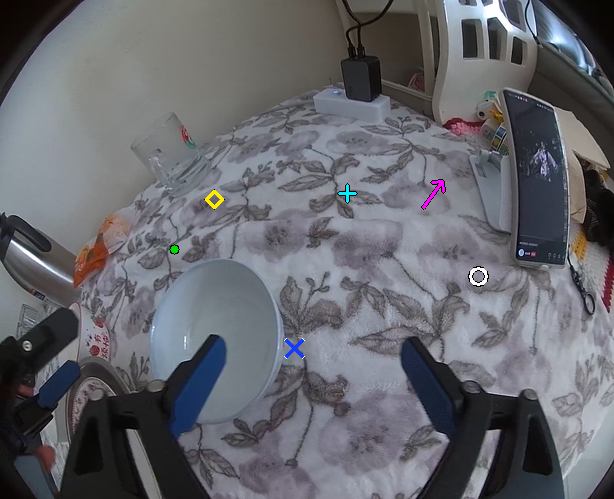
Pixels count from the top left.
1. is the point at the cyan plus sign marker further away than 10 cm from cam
Yes.
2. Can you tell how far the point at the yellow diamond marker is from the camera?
About 27.5 cm.
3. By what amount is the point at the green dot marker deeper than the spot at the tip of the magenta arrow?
About 4.4 cm.
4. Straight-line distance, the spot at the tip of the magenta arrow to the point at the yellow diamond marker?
About 27.0 cm.
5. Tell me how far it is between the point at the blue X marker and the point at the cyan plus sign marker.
About 15.6 cm.
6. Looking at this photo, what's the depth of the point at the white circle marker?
About 15.9 cm.
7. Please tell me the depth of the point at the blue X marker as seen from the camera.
About 17.5 cm.
